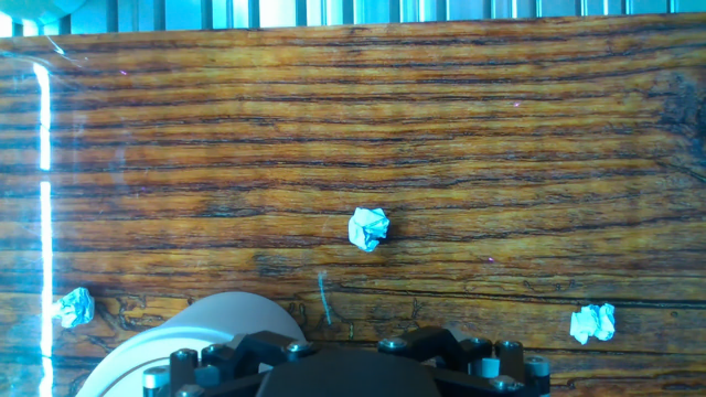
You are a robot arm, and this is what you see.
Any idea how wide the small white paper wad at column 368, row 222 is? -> About 3.2 centimetres.
